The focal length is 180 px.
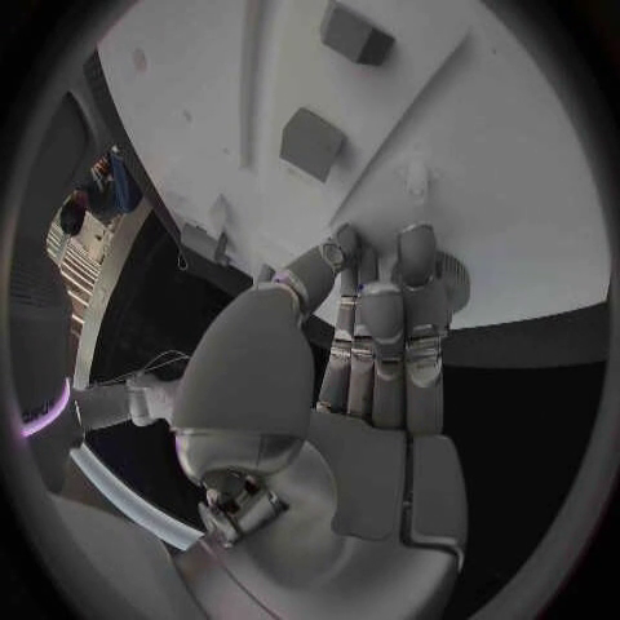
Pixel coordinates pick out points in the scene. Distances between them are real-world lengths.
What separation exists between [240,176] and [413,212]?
0.11 meters

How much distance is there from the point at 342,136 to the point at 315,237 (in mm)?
76

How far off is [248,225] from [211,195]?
4.4cm

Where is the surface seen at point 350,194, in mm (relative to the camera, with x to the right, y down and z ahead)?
(21, -52, 91)

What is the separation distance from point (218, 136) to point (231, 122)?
1.7cm

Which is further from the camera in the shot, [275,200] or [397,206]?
[275,200]

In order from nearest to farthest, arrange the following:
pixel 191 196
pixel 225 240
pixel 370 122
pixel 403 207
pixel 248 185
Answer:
pixel 370 122, pixel 403 207, pixel 248 185, pixel 191 196, pixel 225 240

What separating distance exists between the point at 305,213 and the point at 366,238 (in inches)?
1.72

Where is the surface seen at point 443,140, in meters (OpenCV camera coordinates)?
(0.051, -0.053, 0.045)

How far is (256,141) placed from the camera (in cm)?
7.9

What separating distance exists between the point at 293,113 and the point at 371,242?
0.267 ft

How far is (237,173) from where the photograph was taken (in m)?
0.10

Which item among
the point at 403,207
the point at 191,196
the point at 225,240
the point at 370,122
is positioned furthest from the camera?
the point at 225,240

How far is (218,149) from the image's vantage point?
85 millimetres

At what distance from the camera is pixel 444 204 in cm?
6.6

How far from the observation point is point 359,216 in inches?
3.98

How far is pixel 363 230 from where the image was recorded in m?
0.11

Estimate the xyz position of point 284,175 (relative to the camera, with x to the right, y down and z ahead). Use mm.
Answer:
(-16, -63, 91)

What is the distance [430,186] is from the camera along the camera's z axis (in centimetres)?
6.4

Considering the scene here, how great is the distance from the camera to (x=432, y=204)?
0.230ft

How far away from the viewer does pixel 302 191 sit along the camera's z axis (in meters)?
0.10

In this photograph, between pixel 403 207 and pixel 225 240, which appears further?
pixel 225 240

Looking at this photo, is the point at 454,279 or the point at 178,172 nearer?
the point at 454,279
